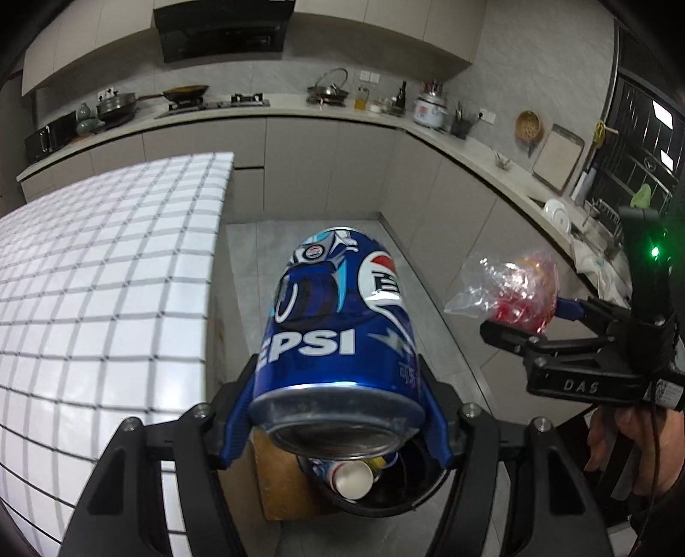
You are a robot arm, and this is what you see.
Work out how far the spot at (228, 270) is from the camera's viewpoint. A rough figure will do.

about 56 cm

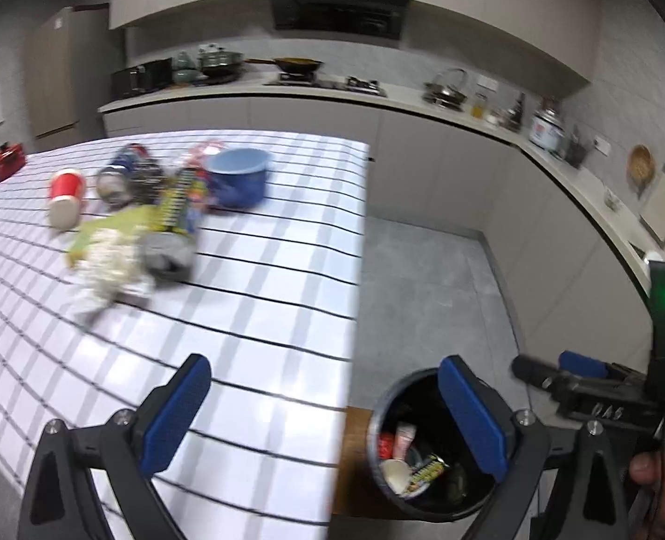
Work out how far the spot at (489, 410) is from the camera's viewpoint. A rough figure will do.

about 7 cm

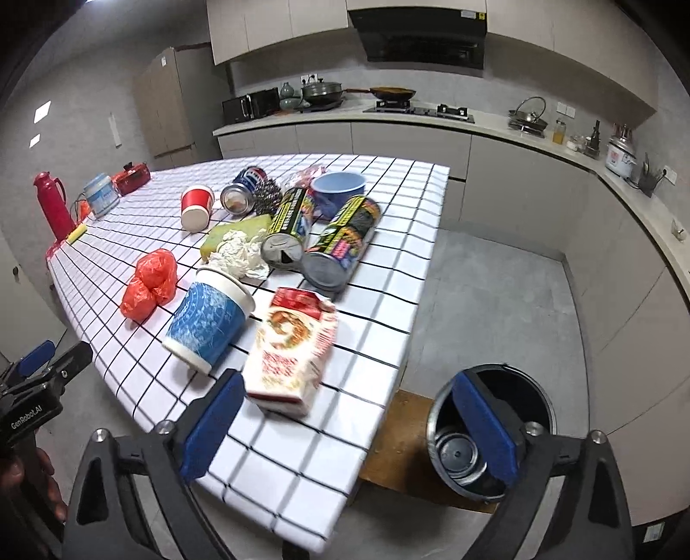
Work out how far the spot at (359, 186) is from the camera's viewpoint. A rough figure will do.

about 35 cm

